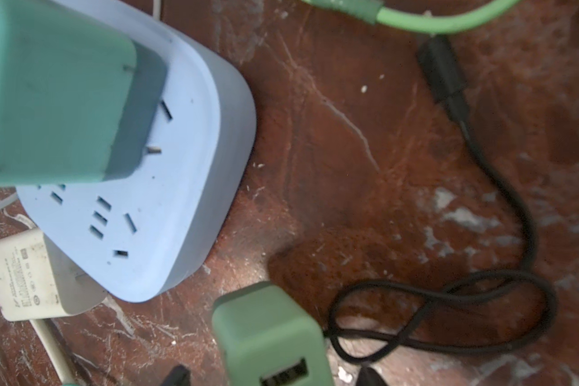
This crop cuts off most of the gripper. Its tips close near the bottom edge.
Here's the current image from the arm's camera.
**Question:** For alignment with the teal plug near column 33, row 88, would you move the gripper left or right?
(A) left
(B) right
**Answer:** (A) left

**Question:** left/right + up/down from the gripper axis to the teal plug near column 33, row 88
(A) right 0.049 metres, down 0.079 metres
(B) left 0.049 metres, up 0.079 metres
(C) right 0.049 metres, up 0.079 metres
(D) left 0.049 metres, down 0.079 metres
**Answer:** (B) left 0.049 metres, up 0.079 metres

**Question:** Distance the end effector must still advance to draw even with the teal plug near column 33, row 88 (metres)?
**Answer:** 0.008 metres

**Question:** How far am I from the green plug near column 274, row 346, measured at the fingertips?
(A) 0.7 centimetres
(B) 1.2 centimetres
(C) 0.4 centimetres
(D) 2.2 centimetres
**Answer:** (D) 2.2 centimetres

